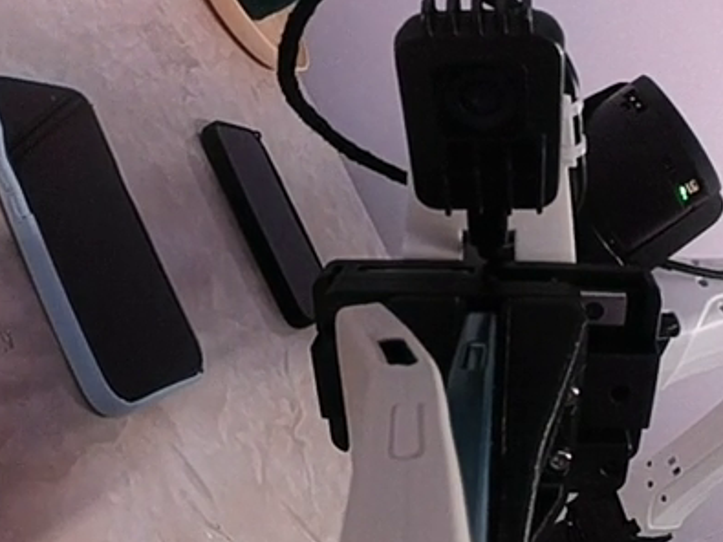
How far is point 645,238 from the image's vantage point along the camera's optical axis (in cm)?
23.4

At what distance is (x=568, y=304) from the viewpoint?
15.6 cm

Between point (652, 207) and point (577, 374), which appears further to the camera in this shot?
point (652, 207)

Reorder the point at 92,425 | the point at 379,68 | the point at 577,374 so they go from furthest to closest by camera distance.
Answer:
the point at 379,68 > the point at 92,425 > the point at 577,374

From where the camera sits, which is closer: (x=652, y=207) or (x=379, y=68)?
(x=652, y=207)

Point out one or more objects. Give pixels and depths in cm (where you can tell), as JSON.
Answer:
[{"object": "dark phone", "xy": [258, 218], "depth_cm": 41.2}, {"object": "white phone case", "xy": [50, 282], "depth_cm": 21.9}, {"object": "light-blue case", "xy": [81, 237], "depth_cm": 24.2}, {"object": "teal-edged phone", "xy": [471, 429]}]

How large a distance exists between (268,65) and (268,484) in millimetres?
440

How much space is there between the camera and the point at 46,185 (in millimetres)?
235

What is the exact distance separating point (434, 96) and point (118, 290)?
16.6cm

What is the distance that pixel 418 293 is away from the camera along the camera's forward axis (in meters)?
0.171

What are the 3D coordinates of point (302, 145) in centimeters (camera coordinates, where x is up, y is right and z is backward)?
(12.2, -5.8, -62.2)

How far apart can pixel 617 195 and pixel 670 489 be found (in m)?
0.404

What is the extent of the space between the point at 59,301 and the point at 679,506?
53.6cm

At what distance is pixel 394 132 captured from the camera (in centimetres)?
78.6

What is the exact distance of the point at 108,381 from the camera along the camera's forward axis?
219 mm

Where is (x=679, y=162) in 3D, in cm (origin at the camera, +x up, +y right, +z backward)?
(4.4, 12.1, -22.7)

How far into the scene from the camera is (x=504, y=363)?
14.6 cm

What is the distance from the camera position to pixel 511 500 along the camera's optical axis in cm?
12.1
